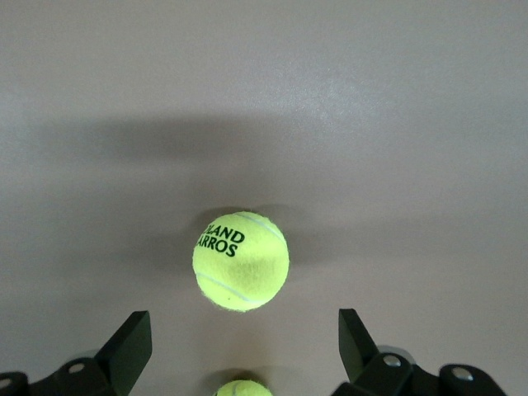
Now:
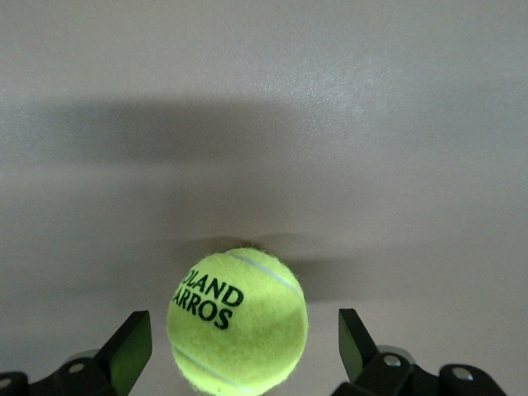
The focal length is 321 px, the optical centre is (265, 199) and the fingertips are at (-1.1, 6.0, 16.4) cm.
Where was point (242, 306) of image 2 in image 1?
[244, 242]
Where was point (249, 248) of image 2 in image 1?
[248, 212]
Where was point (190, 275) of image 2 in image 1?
[208, 228]
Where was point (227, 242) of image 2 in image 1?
[231, 210]
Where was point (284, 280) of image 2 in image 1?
[271, 230]
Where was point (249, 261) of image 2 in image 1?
[248, 218]
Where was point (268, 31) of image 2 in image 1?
[264, 55]
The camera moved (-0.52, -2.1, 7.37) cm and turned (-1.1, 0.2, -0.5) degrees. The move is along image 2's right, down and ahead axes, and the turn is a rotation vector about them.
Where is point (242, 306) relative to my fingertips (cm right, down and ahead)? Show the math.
In image 1: (244, 242)
Lens distortion: small
Corrected for the turn = (244, 242) rotated by (1.1, -0.2, 0.5) degrees = (243, 236)
Parallax in y = 236 - 306 = -70 px
Pixels from centre = 236 - 199 = 37 px
Depth = (focal length * move down - pixels from centre * move ahead) / parallax = (321 * (-2.1) - 37 * 7.37) / (-70) = (-674.1 - 272.69) / (-70) = -946.79 / (-70) = 13.5 cm
Right of the camera = (x - centre x) * depth / focal length = (242 - 265) * 13.5 / 321 = -1.0 cm
Down from the camera = (y - centre y) * depth / focal length = (306 - 199) * 13.5 / 321 = 4.5 cm
Offset = (right, down, depth) - fingertips = (-1.0, 4.5, 13.5) - (-1.1, 6.0, 16.4) = (0.1, -1.5, -2.9) cm
Would the fingertips close on that exact spot? maybe
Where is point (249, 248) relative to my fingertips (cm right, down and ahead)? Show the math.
In image 1: (248, 212)
Lens distortion: small
Corrected for the turn = (248, 212) rotated by (1.1, -0.2, 0.5) degrees = (247, 206)
Parallax in y = 206 - 248 = -42 px
Pixels from centre = 206 - 199 = 7 px
Depth = (focal length * move down - pixels from centre * move ahead) / parallax = (321 * (-2.1) - 7 * 7.37) / (-42) = (-674.1 - 51.59) / (-42) = -725.69 / (-42) = 17.3 cm
Right of the camera = (x - centre x) * depth / focal length = (249 - 265) * 17.3 / 321 = -0.9 cm
Down from the camera = (y - centre y) * depth / focal length = (248 - 199) * 17.3 / 321 = 2.6 cm
Offset = (right, down, depth) - fingertips = (-0.9, 2.6, 17.3) - (-1.1, 6.0, 16.4) = (0.2, -3.4, 0.9) cm
Would the fingertips close on that exact spot? no
